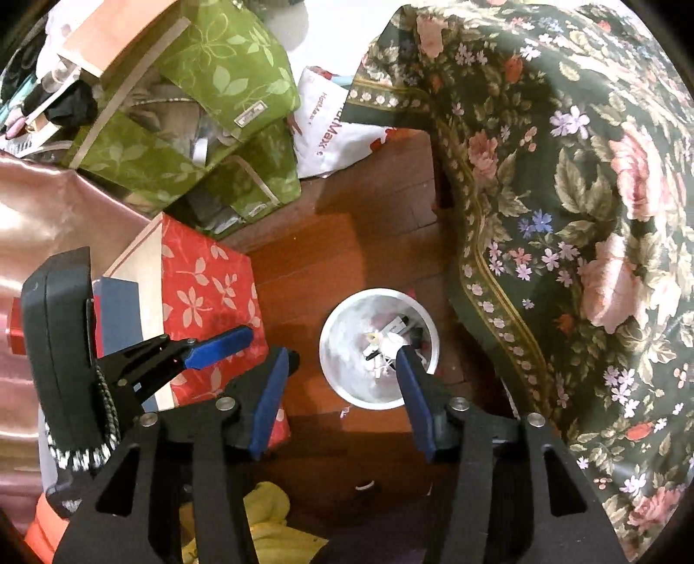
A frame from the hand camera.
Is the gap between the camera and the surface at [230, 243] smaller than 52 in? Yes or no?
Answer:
Yes.
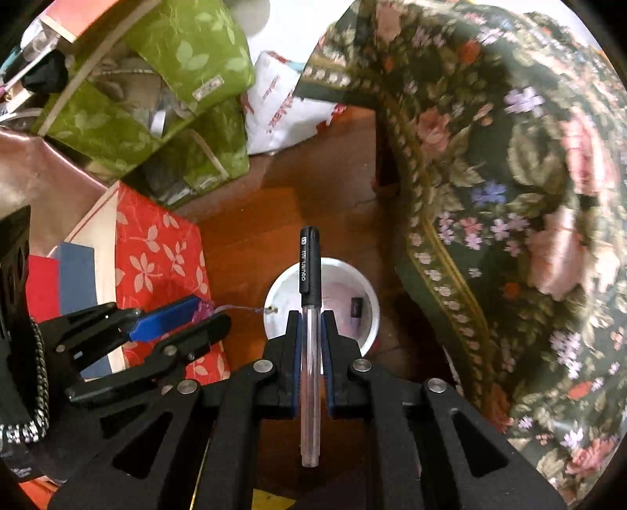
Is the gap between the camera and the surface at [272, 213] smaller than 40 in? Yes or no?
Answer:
Yes.
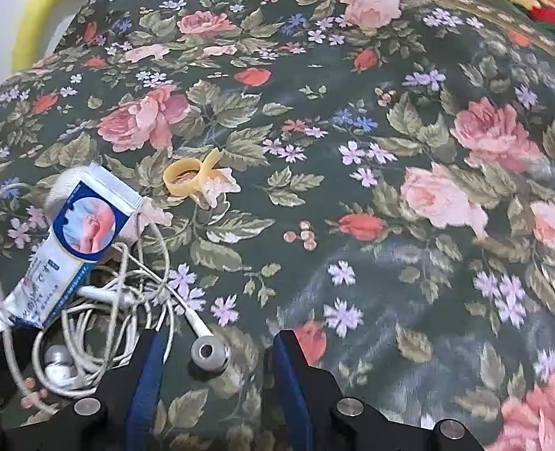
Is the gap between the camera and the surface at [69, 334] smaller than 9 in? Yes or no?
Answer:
Yes.
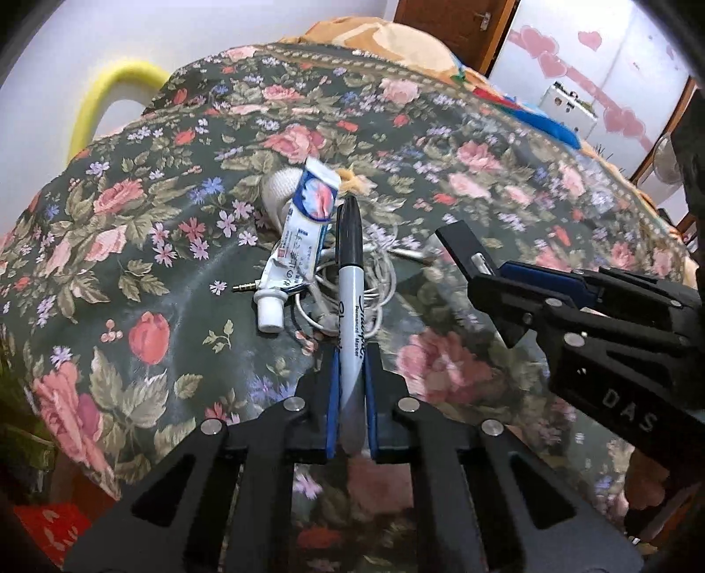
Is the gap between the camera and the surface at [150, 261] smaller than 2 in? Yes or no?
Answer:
No.
